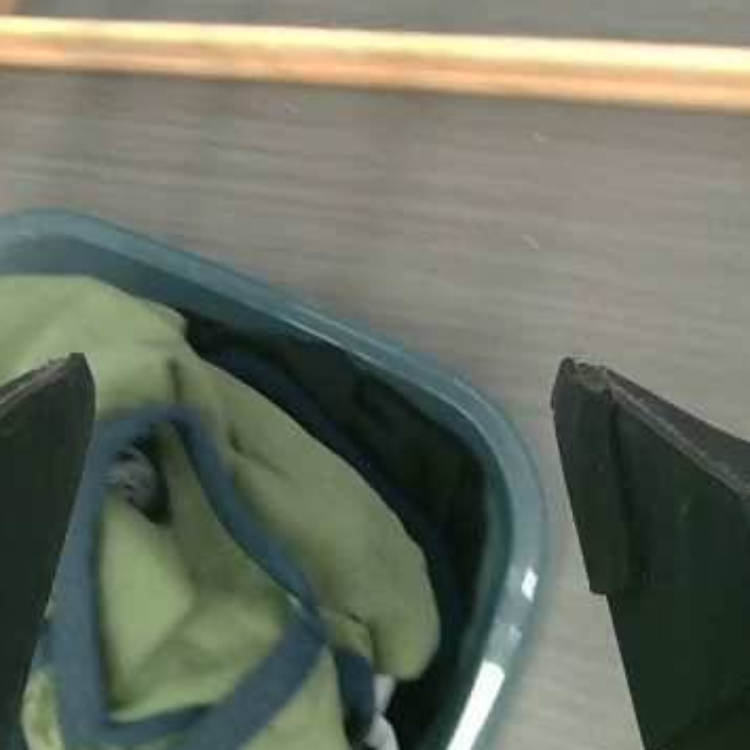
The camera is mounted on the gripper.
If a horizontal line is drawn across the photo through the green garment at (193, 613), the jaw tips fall above it.
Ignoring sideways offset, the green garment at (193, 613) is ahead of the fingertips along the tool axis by 0.01 m.
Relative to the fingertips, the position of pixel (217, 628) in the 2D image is lower.
